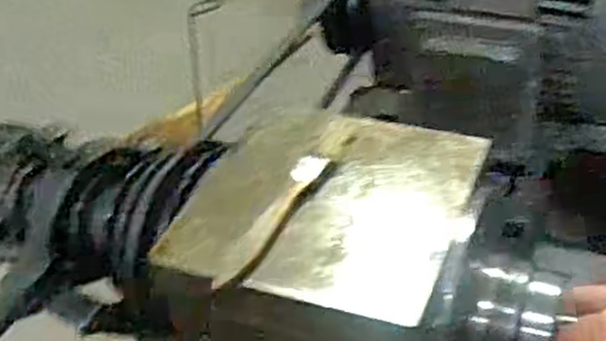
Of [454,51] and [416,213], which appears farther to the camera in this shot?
[454,51]

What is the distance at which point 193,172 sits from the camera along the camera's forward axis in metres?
0.535

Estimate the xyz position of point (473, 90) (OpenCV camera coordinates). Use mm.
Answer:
(162, -75, 698)

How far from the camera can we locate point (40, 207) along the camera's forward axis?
58.0cm

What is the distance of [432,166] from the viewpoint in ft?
1.599

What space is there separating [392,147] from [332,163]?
0.043 m

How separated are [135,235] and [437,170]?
0.687ft

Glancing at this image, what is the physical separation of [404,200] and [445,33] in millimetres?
283

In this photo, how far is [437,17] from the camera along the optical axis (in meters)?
0.708

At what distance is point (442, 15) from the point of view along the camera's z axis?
706 mm

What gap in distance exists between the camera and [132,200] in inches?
21.46

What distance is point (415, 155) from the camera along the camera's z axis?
0.496 m

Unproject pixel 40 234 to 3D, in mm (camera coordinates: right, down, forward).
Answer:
(-186, 45, 579)

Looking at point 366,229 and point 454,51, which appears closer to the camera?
point 366,229

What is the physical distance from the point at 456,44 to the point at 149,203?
1.076ft

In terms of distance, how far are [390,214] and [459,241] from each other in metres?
0.047

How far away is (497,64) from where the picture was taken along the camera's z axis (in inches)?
27.06

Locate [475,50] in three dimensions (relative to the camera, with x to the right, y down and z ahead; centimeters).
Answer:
(16.3, -11.4, 69.3)

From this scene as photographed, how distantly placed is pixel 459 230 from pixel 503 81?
0.280 metres

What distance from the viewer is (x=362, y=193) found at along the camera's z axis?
48.1 centimetres
